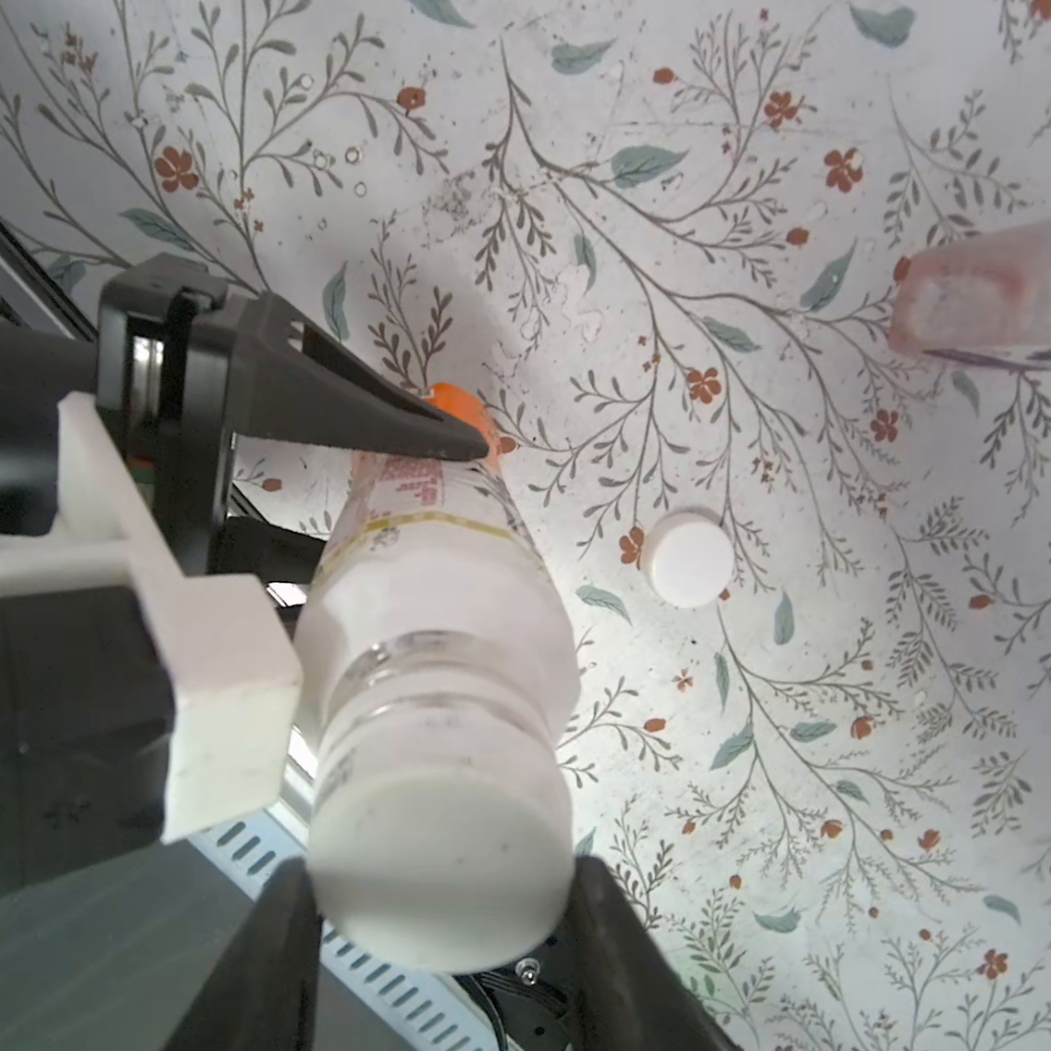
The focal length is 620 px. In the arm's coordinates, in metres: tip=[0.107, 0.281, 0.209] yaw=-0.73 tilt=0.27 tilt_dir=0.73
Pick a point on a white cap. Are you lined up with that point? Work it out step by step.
White cap: at (439, 870)
Going straight down, the gripper lands at: (445, 898)
Gap right in the picture ≈ -0.001 m
Gap up in the picture ≈ 0.009 m
Picture right, in the arm's axes = (cos(yaw), sin(yaw)) = (cos(-0.73), sin(-0.73)) = (0.745, -0.667)
Picture up, in the arm's axes = (-sin(yaw), cos(yaw)) = (0.667, 0.745)
Move = gap right * picture right + gap up * picture up = -0.001 * (0.745, -0.667) + 0.009 * (0.667, 0.745) = (0.005, 0.007) m
Target = tip + move = (0.107, 0.281) + (0.005, 0.007) = (0.112, 0.288) m
Distance to move = sqrt(0.005^2 + 0.007^2) = 0.009 m
Lined up (within 0.02 m)? 0.009 < 0.02, so yes
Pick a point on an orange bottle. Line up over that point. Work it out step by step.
Orange bottle: at (429, 624)
Going straight down, the gripper lands at: (445, 898)
Gap right in the picture ≈ -0.002 m
Gap up in the picture ≈ 0.034 m
Picture right, in the arm's axes = (cos(yaw), sin(yaw)) = (cos(-0.73), sin(-0.73)) = (0.745, -0.667)
Picture up, in the arm's axes = (-sin(yaw), cos(yaw)) = (0.667, 0.745)
Move = gap right * picture right + gap up * picture up = -0.002 * (0.745, -0.667) + 0.034 * (0.667, 0.745) = (0.021, 0.027) m
Target = tip + move = (0.107, 0.281) + (0.021, 0.027) = (0.128, 0.308) m
Distance to move = sqrt(0.021^2 + 0.027^2) = 0.034 m
Already lined up (within 0.02 m)? 0.034 >= 0.02, so no
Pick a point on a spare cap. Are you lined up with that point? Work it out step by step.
Spare cap: at (681, 556)
Going straight down, the gripper lands at: (445, 898)
Gap right in the picture ≈ 0.114 m
Gap up in the picture ≈ 0.009 m
Picture right, in the arm's axes = (cos(yaw), sin(yaw)) = (cos(-0.73), sin(-0.73)) = (0.745, -0.667)
Picture up, in the arm's axes = (-sin(yaw), cos(yaw)) = (0.667, 0.745)
Move = gap right * picture right + gap up * picture up = 0.114 * (0.745, -0.667) + 0.009 * (0.667, 0.745) = (0.091, -0.069) m
Target = tip + move = (0.107, 0.281) + (0.091, -0.069) = (0.198, 0.212) m
Distance to move = sqrt(0.091^2 + (-0.069)^2) = 0.114 m
Lined up (within 0.02 m)? 0.114 >= 0.02, so no
